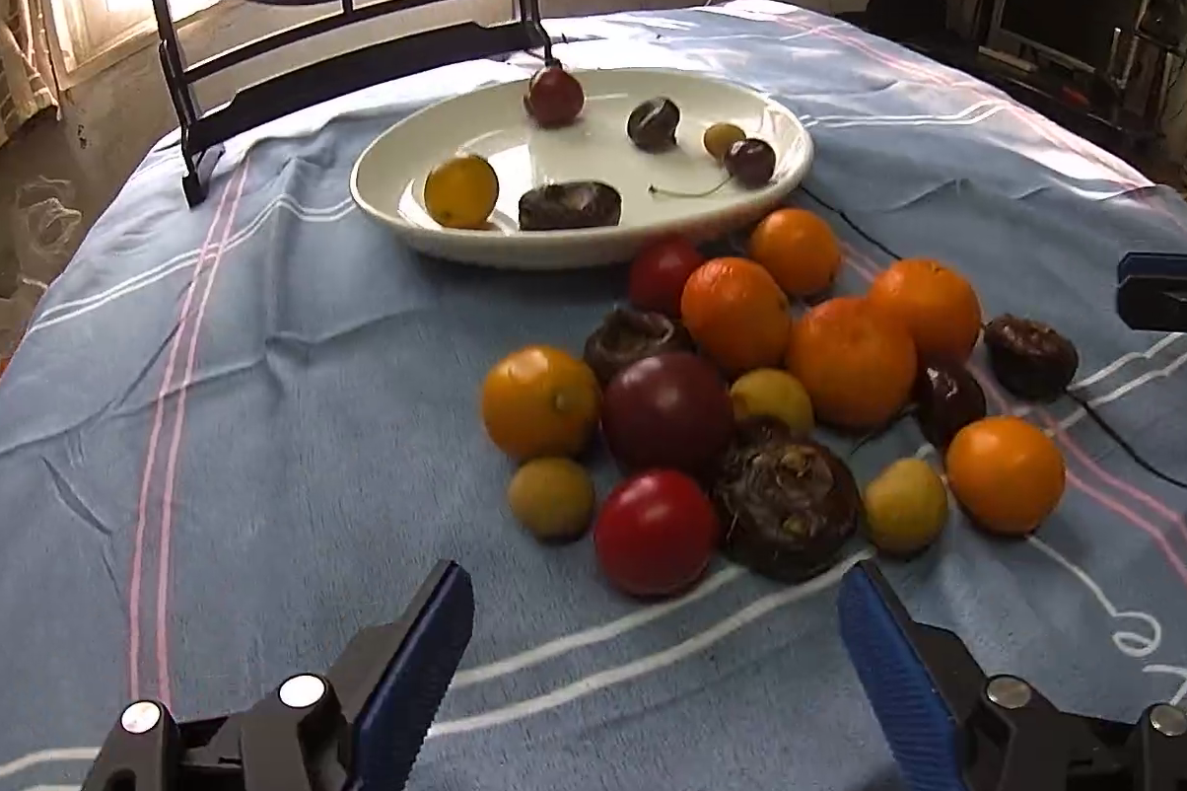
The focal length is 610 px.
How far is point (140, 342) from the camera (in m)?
0.242
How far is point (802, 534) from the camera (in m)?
0.156
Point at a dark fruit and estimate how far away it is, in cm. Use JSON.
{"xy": [1031, 358], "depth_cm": 19.7}
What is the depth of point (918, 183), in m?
0.320
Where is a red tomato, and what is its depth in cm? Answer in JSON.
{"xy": [659, 527], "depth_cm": 14.9}
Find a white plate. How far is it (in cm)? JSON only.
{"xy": [489, 121], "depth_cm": 37.2}
